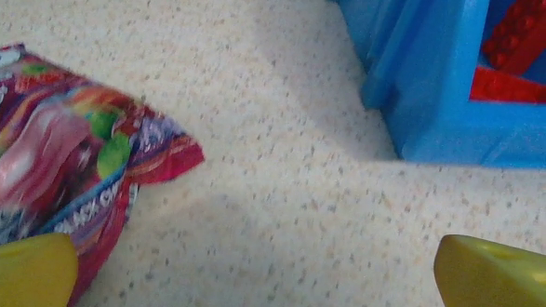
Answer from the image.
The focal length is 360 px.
How much reach is still needed along the approach axis to get level with the purple snack packet at [35, 152] in cm? Digits only.
6
How far does the hand need to go straight ahead to be even with the red bricks at [518, 30] in cm? Digits only.
19
How far do I shift left or right to line up with the red bricks at [518, 30] in cm? Digits only. Positive means right.
18
If I wanted my jaws lined up with the purple snack packet at [35, 152], how far would I slide sideways in cm? Digits only. Use signs: + is right.
-9
